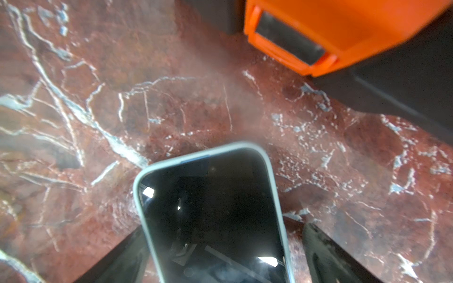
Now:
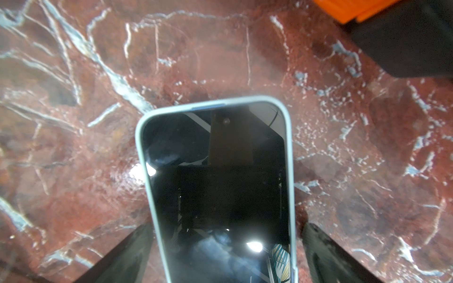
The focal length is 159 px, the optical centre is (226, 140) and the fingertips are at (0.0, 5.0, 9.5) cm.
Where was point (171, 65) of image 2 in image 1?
[160, 123]
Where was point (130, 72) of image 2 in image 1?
[125, 133]
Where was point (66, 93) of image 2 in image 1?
[70, 158]
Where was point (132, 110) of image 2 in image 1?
[130, 165]
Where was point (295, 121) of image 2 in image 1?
[277, 157]
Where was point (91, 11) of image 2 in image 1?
[88, 87]
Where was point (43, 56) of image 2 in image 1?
[50, 130]
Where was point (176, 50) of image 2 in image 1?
[163, 109]
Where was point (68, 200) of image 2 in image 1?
[76, 254]
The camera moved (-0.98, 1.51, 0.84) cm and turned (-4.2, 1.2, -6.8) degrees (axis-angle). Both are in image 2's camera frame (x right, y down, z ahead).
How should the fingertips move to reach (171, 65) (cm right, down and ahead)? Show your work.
Same point in image 1: (160, 123)
Lens distortion: small, but non-square pixels can throw off triangulation
Depth ~ 8.1 cm
Right of the camera ~ -2.8 cm
Down from the camera ~ -3.6 cm
Offset = (right, down, depth) - fingertips = (-2.8, -3.6, 8.1) - (0.0, 5.0, 9.5) = (-2.8, -8.6, -1.4) cm
Between the fingers? no
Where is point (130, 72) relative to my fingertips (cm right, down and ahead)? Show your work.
Same point in image 1: (125, 133)
Lens distortion: small, but non-square pixels can throw off triangulation
Depth ~ 8.2 cm
Right of the camera ~ -4.9 cm
Down from the camera ~ -3.3 cm
Offset = (right, down, depth) - fingertips = (-4.9, -3.3, 8.2) - (0.0, 5.0, 9.5) = (-4.9, -8.3, -1.3) cm
Between the fingers? no
